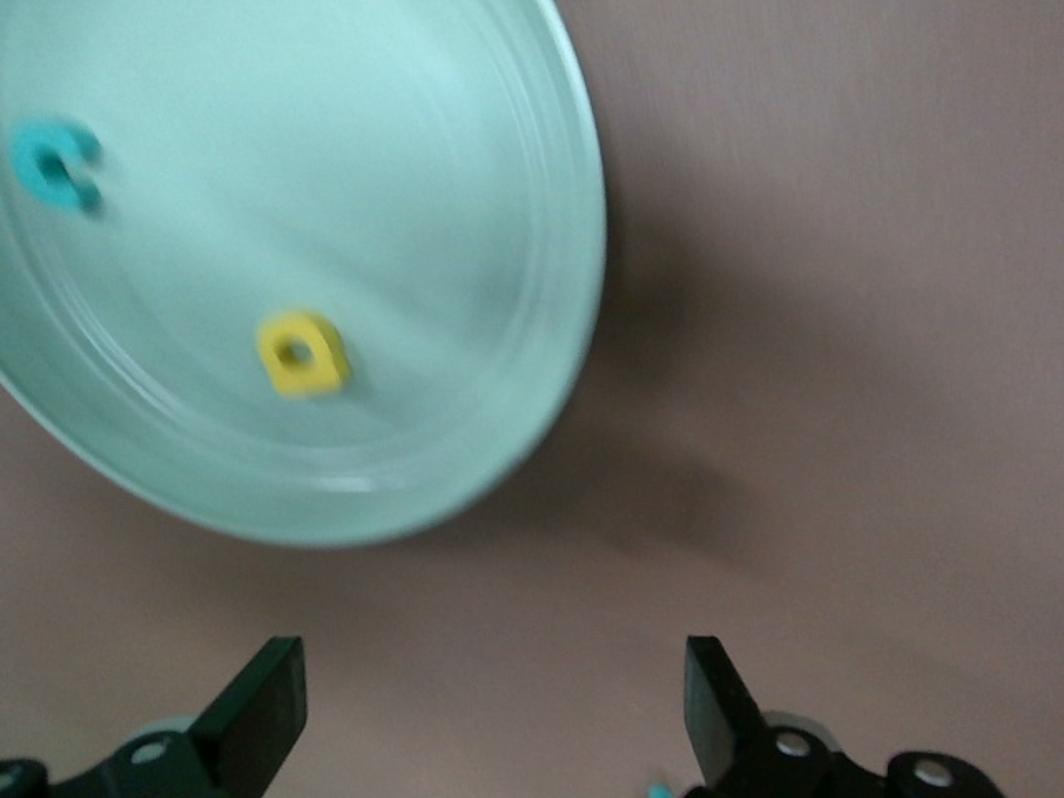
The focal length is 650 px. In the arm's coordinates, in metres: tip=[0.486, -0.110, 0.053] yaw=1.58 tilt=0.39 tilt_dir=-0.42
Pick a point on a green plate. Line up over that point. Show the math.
Green plate: pixel (383, 167)
Spot straight below the gripper: (536, 513)
Gap right in the picture ~ -0.041 m
Gap up in the picture ~ 0.110 m
Picture right, in the arm's axes = (cos(yaw), sin(yaw)) = (cos(1.58), sin(1.58)) = (-0.009, 1.000)
Picture up, in the arm's axes = (-sin(yaw), cos(yaw)) = (-1.000, -0.009)
Move = gap right * picture right + gap up * picture up = -0.041 * (-0.009, 1.000) + 0.110 * (-1.000, -0.009) = (-0.110, -0.042) m
New position = tip + move = (0.486, -0.110) + (-0.110, -0.042) = (0.376, -0.152) m
Length of the move = sqrt((-0.110)**2 + (-0.042)**2) = 0.118 m
Lined up already (within 0.02 m)? 0.118 >= 0.02, so no
